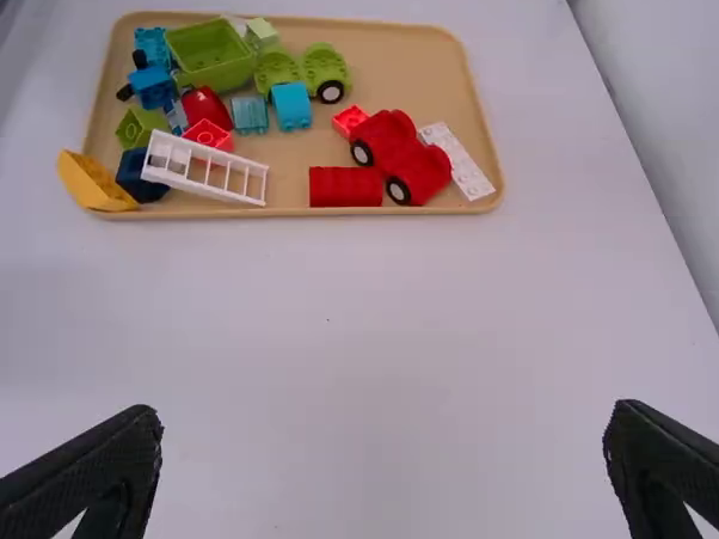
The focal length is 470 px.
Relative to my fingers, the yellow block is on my left.
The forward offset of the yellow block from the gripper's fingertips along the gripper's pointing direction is 273 mm.
